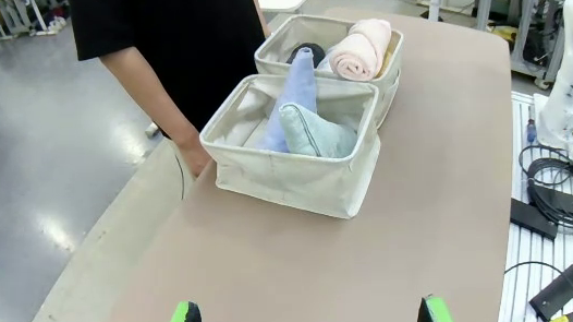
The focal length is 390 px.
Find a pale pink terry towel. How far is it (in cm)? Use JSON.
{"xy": [356, 57], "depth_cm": 68.0}
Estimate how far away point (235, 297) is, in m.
0.611
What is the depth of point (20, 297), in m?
1.684
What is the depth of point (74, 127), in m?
2.504
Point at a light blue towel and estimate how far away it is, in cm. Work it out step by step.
Pixel: (300, 84)
Edges: (280, 96), (316, 112)
Apparent size = sqrt((316 - 280)^2 + (112 - 96)^2) = 39 px
Physical size ≈ 7.5 cm
Depth = focal length * physical size / apparent size = 390 * 7.5 / 39 = 75.0 cm
